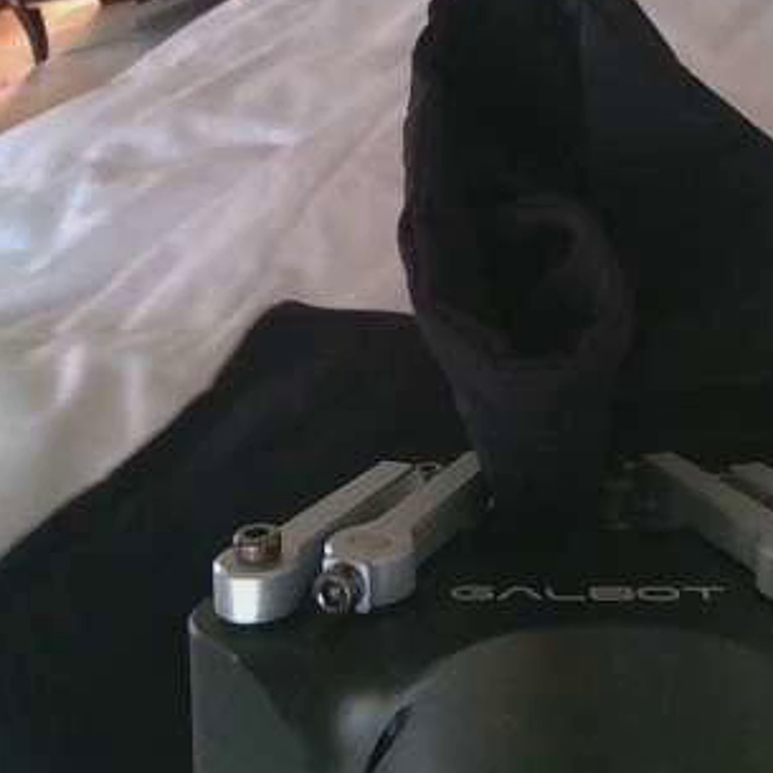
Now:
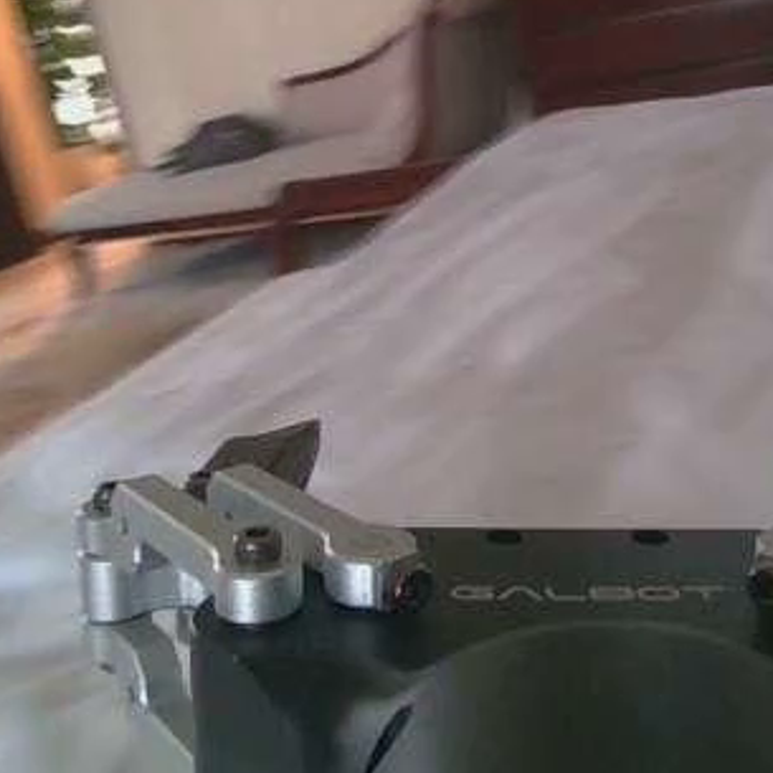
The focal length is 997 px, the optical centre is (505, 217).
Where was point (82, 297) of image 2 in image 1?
[38, 60]
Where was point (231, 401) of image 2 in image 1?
[187, 80]
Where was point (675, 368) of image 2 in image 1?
[670, 0]
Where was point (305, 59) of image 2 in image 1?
out of view
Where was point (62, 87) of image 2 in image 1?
out of view
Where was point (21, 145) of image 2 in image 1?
out of view
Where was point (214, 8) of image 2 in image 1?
out of view
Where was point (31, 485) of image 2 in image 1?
out of view
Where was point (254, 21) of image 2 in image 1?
out of view
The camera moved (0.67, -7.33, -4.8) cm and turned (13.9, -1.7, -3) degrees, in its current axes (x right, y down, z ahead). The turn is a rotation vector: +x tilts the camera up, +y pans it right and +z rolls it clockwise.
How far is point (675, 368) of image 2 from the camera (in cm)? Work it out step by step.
Same point in image 1: (670, 0)
Lens distortion: small
Corrected for the turn = (670, 0) rotated by (-13.9, 1.7, 3) degrees = (701, 254)
Shift in y = 254 - 368 = -114 px
Pixels from centre = 254 - 217 = 37 px
Depth = (focal length * move down - pixels from centre * move ahead) / shift = (997 * (-7.33) - 37 * (-4.8)) / (-114) = (-7308.01 - (-177.6)) / (-114) = -7130.41 / (-114) = 62.5 cm
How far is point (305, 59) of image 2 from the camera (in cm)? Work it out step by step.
Same point in image 1: out of view, so can't triangulate
Depth: about 404.6 cm
